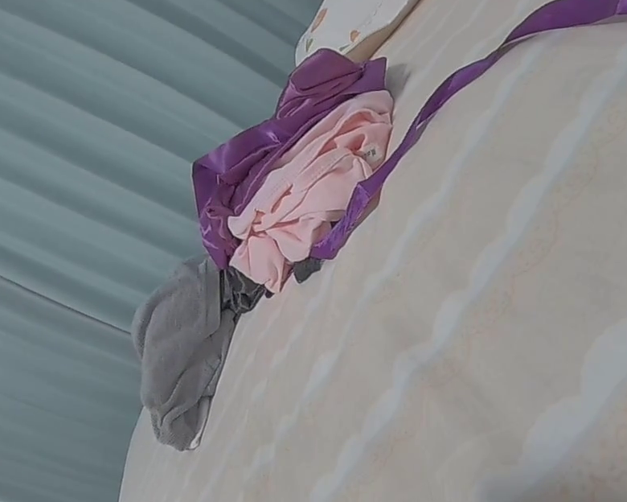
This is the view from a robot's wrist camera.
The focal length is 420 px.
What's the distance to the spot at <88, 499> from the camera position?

Along the camera's viewing axis, the spot at <88, 499> is 219.4cm out.

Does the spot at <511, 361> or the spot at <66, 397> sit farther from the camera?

Of the spot at <511, 361> and the spot at <66, 397>, the one sitting further away is the spot at <66, 397>.

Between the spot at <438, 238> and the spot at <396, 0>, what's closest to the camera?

Between the spot at <438, 238> and the spot at <396, 0>, the one that comes first in depth is the spot at <438, 238>.

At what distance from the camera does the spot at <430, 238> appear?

The range from the camera to the spot at <430, 238> is 21.3cm.

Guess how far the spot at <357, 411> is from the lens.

From the viewpoint of this photo, the spot at <357, 411> is 19.7cm away.

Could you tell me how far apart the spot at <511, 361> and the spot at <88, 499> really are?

The Euclidean distance from the spot at <511, 361> to the spot at <88, 499> measures 291.7cm.

